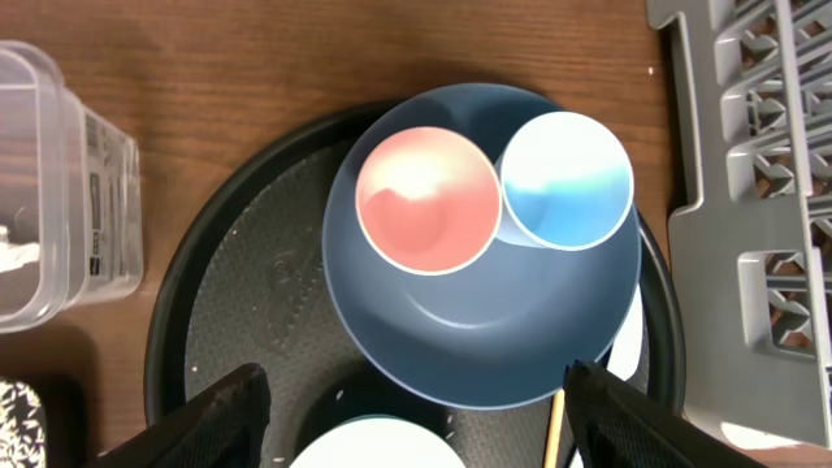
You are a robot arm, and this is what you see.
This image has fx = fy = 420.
Sideways distance, fingertips to the pink cup (centimetres)? The horizontal offset in the image from the tool tip to the pink cup is 0.6 centimeters right.
After going 30 centimeters forward, am I still short of the round tray seen at (x=243, y=311)? True or false? false
Q: lateral offset of the round tray seen at (x=243, y=311) from the end effector's fingertips. In centimetres, please. To line the gripper up with the round tray seen at (x=243, y=311), it needs to move 11.8 centimeters left.
How far does the hand have to reach forward to get level with the pink cup (centimetres)? The pink cup lies ahead of the gripper tips, along the gripper axis, by 15.2 centimeters.
